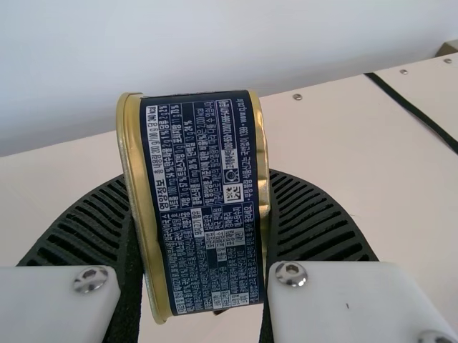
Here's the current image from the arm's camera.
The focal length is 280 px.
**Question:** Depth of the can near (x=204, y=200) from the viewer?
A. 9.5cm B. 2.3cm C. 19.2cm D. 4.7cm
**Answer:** A.

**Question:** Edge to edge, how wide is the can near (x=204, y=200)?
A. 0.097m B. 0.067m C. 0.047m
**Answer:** C.

